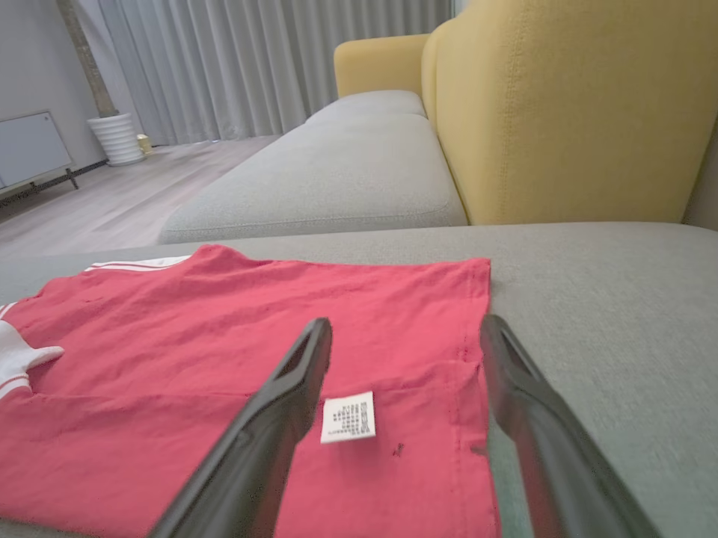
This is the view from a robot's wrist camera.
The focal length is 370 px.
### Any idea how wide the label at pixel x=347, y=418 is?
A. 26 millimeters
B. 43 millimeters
A

